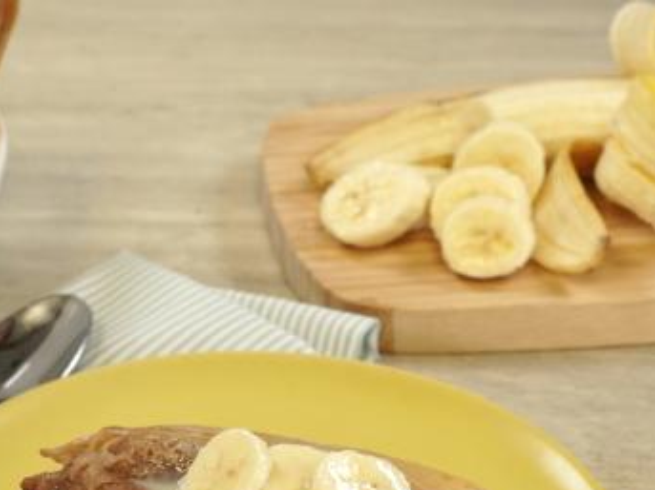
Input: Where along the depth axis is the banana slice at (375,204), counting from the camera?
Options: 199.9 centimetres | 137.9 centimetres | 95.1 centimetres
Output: 95.1 centimetres
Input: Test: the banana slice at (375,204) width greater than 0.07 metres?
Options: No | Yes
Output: No
